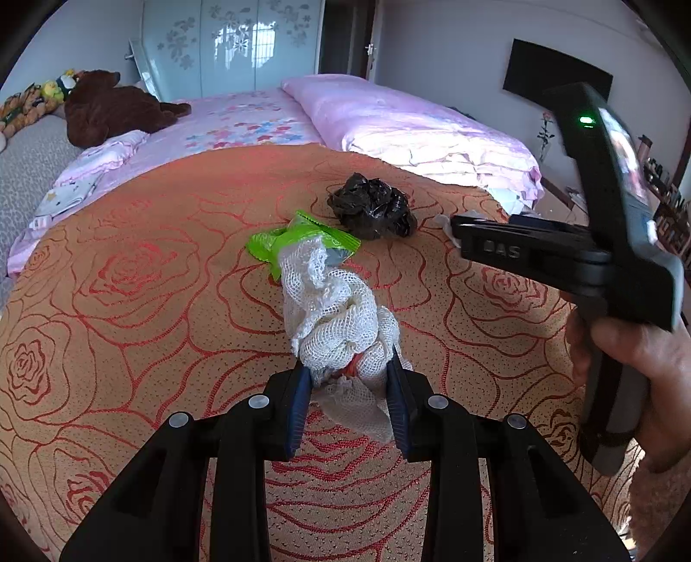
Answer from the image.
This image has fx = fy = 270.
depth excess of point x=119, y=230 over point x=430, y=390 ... 9.7 centimetres.
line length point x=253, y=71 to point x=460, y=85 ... 238.3 centimetres.
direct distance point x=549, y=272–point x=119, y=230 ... 31.8 centimetres.
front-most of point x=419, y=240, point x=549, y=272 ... Point x=549, y=272.
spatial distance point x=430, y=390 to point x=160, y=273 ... 17.9 centimetres.
